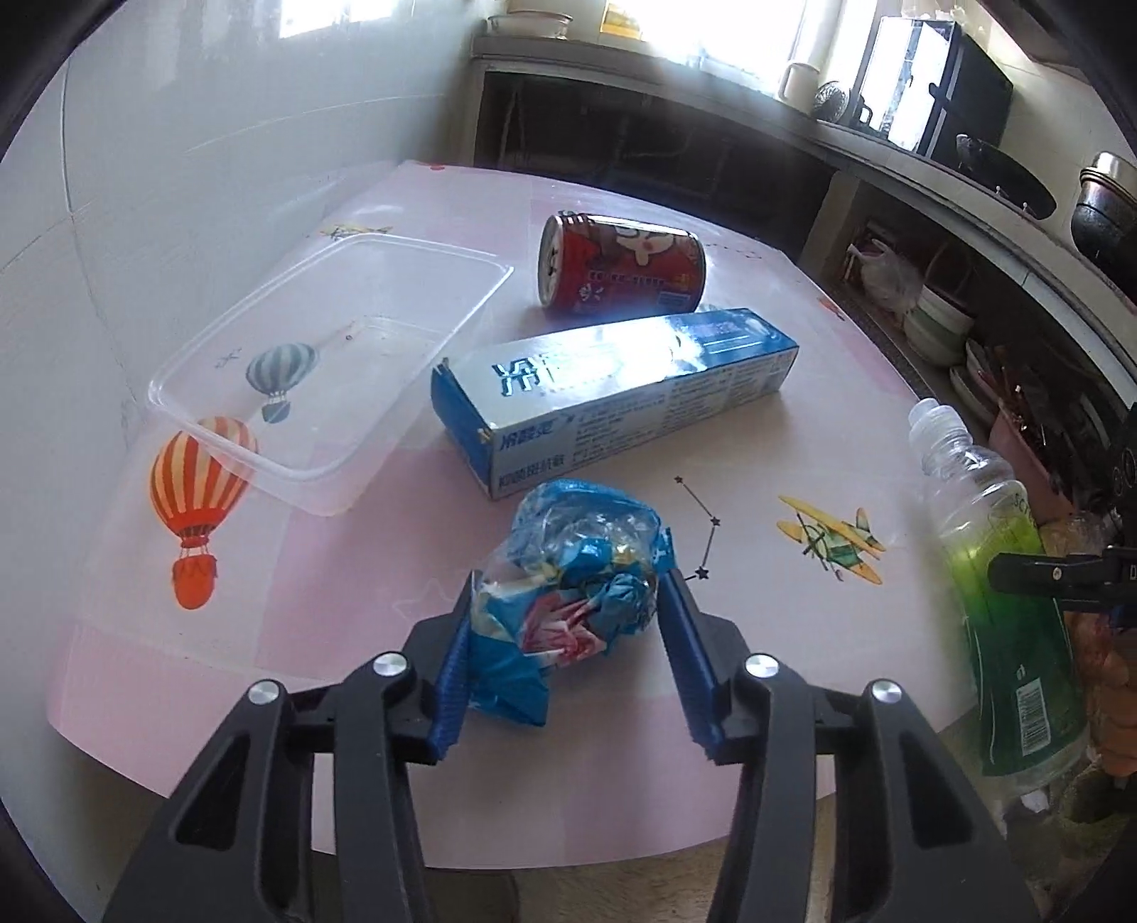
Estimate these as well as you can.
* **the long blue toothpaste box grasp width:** 5.6 centimeters
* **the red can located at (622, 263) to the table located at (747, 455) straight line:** 12.1 centimeters
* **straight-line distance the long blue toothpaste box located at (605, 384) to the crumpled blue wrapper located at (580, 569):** 8.3 centimeters
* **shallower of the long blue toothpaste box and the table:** the long blue toothpaste box
